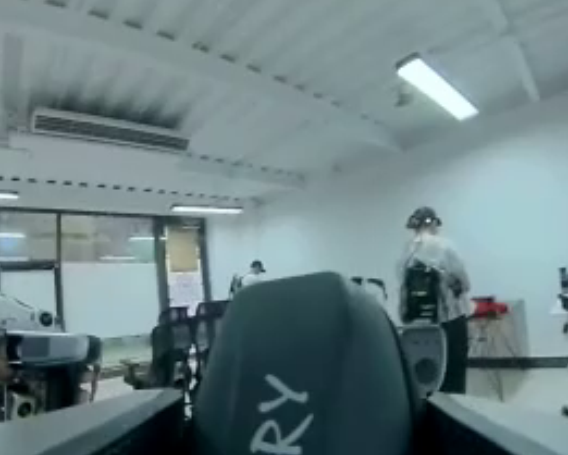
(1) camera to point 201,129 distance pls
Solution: Roughly 3.56 metres from the viewpoint.
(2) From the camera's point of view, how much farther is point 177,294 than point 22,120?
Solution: 2.71 metres behind.
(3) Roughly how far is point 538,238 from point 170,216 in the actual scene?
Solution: Around 5.34 metres, point to point.
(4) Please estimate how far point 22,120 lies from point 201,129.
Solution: I get 1.84 metres.
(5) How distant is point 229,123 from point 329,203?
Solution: Close to 2.19 metres.
